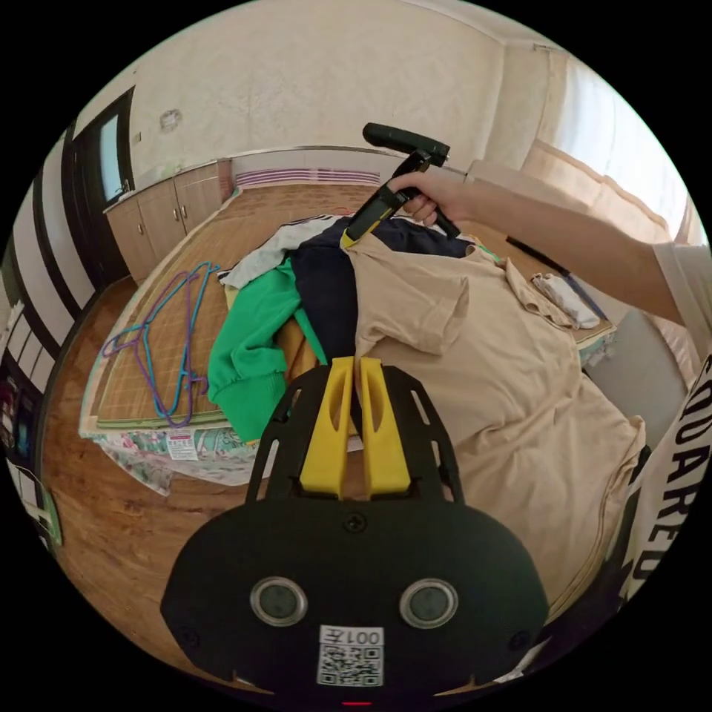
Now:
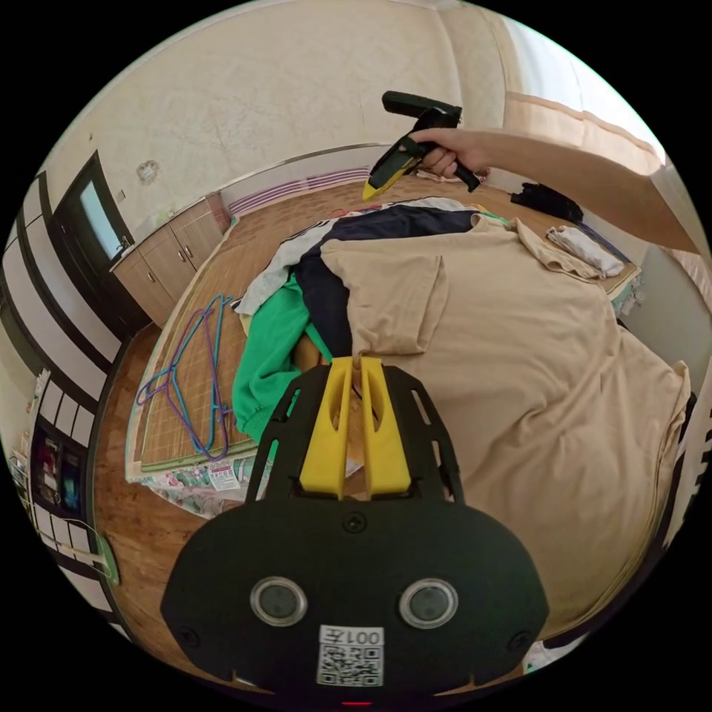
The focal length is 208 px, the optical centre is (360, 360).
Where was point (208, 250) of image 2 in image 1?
[204, 215]
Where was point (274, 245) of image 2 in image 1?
[271, 226]
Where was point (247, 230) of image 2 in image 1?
[247, 204]
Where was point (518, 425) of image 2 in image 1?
[477, 436]
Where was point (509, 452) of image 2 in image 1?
[467, 459]
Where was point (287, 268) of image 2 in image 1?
[283, 252]
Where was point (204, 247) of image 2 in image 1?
[200, 211]
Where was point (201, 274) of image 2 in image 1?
[192, 237]
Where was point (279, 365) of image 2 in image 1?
[264, 341]
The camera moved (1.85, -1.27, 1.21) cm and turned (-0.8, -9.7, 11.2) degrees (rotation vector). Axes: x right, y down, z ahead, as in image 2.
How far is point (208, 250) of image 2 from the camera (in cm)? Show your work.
Match in image 1: (204, 215)
Lens distortion: too large to triangulate
Depth ≈ 131.1 cm
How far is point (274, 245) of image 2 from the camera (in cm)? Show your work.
Match in image 1: (271, 226)
Lens distortion: too large to triangulate
Depth ≈ 75.5 cm
